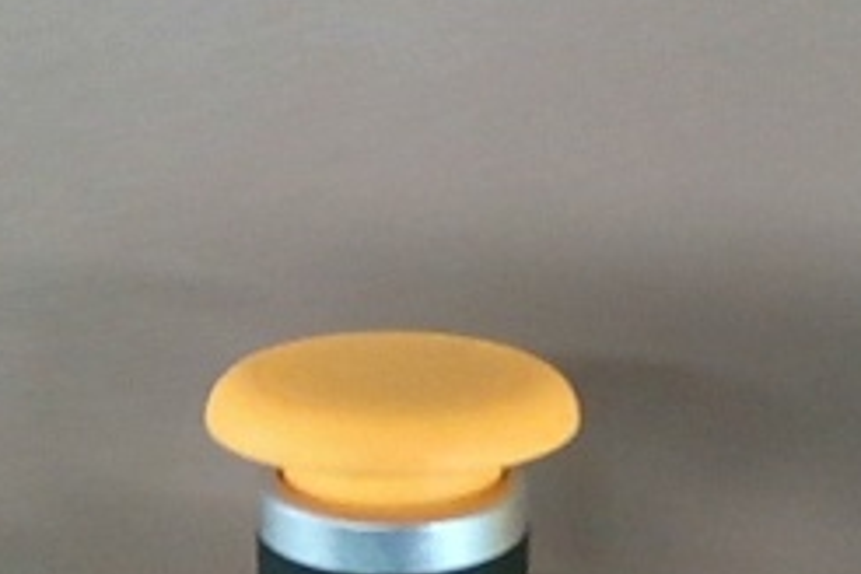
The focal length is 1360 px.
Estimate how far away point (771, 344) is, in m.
0.214
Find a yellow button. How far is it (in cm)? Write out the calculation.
Position in the image: (393, 474)
Edge pixels: (208, 425), (579, 425)
Apparent size = 579 − 208 = 371 px
Real size ≈ 4.0 cm
Distance = focal length × real size ÷ apparent size = 1360 × 4.0 ÷ 371 = 14.7 cm
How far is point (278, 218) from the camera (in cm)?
21.0
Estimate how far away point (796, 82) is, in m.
0.205
